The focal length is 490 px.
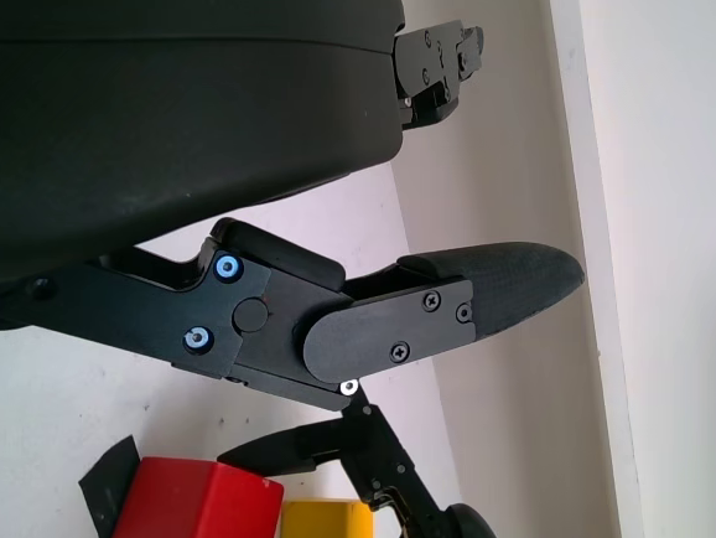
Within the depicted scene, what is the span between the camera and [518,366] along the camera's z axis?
57.6cm

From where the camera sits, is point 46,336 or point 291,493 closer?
point 46,336

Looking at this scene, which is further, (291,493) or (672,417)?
(672,417)

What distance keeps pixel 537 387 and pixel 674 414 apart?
0.513 ft

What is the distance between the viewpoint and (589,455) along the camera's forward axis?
1.926ft

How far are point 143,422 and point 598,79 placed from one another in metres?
0.495

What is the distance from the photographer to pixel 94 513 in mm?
174

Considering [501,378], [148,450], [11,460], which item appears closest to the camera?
[11,460]

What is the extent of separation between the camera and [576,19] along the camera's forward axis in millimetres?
448

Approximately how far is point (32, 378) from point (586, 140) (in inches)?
19.25

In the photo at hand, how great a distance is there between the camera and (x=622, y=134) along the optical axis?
48.5cm

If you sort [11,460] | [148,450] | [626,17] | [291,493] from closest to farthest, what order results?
1. [11,460]
2. [148,450]
3. [291,493]
4. [626,17]

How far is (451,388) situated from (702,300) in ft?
0.960

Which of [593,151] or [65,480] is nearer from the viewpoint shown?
[65,480]

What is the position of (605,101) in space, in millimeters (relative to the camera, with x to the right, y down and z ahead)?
(246, -167, 479)

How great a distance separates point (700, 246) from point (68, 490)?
0.571 meters

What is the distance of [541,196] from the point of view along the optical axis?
512 mm

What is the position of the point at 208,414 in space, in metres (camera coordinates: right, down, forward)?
(-0.071, 0.069, 0.231)

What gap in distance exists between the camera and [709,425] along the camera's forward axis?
1.806 feet

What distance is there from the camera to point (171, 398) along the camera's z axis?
0.695ft

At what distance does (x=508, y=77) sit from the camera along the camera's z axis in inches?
19.11

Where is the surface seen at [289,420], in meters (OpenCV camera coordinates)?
(-0.041, 0.090, 0.290)
